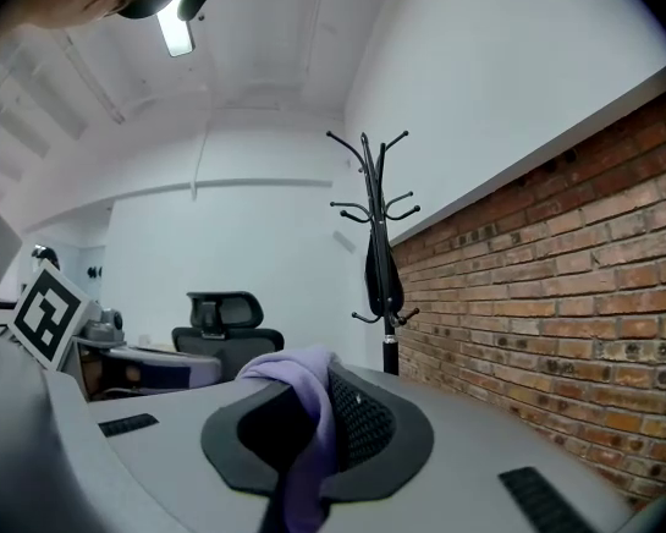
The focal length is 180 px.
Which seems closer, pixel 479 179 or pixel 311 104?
pixel 479 179

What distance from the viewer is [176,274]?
117.1 cm

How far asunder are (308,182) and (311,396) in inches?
66.09

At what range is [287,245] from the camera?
55.72 inches

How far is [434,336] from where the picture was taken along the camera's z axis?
33.76 inches

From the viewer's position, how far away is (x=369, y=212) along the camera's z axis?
59.5 cm

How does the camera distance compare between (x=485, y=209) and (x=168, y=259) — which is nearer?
(x=485, y=209)

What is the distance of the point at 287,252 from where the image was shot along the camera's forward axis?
1403mm

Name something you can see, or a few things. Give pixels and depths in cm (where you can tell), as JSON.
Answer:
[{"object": "coat rack", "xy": [380, 256], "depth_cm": 57.3}, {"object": "cloth", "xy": [320, 438]}]

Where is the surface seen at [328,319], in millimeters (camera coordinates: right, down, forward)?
(-34, 404, 1365)

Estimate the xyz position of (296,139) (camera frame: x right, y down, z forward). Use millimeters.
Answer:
(-335, -1229, 1576)

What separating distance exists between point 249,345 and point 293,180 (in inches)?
53.79

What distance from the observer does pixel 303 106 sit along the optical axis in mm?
1681

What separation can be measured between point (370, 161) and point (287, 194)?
1038 mm

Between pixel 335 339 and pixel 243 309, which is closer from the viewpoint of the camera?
pixel 243 309

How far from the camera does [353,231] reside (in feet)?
4.775

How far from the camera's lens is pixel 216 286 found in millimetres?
1233

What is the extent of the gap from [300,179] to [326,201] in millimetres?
303
